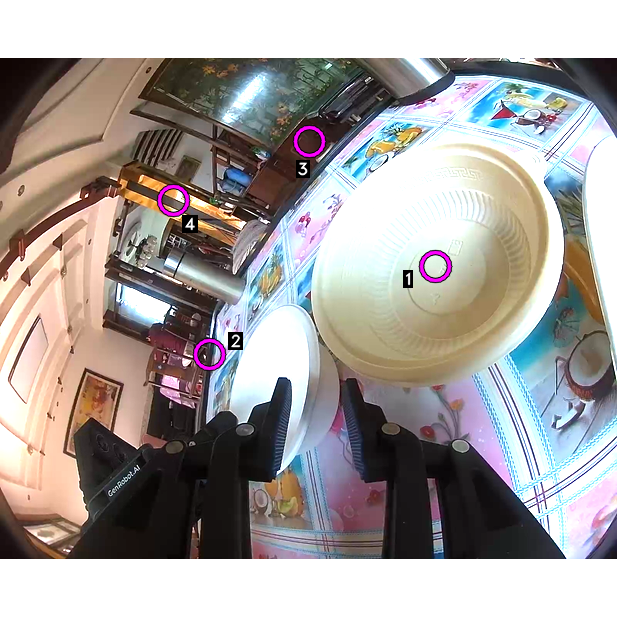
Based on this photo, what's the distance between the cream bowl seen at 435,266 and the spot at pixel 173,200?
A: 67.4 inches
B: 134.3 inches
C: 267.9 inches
B: 134.3 inches
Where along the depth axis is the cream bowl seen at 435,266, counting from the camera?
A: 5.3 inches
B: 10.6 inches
A: 5.3 inches
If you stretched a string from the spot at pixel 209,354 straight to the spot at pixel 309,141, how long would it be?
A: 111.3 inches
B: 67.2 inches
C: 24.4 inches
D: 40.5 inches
A: 111.3 inches
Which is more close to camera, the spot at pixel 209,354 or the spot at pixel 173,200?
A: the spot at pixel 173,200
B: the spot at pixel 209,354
B: the spot at pixel 209,354
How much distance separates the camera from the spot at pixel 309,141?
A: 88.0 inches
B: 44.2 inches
A: 88.0 inches
